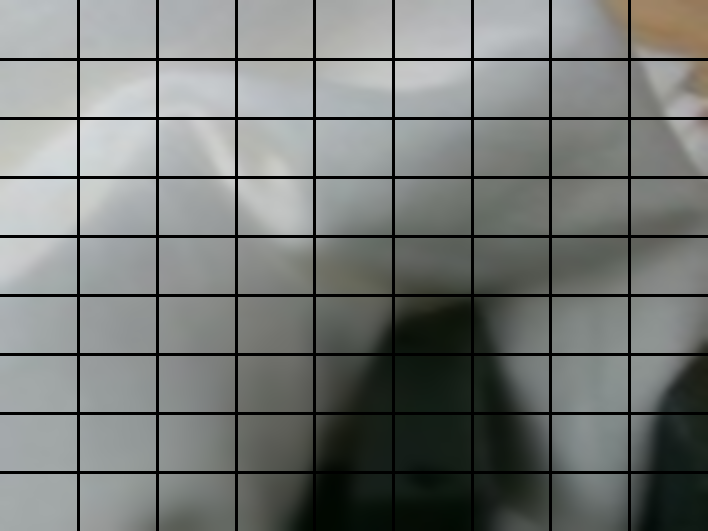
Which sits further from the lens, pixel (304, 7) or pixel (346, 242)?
Pixel (304, 7), I'd say.

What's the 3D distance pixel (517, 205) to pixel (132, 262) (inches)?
Best guess: 1.4 in.

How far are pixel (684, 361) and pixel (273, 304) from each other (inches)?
I get 1.4 in.

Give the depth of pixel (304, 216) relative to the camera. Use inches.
Around 4.0 in.

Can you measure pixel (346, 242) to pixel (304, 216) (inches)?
Around 0.2 in, point to point.

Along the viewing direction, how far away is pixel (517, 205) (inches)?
Around 3.9 in.

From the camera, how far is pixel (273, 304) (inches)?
Pixel (273, 304) sits about 3.9 in away.

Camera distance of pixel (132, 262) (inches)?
Somewhere near 4.2 in.

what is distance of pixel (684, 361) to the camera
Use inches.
The depth is 3.7 in.

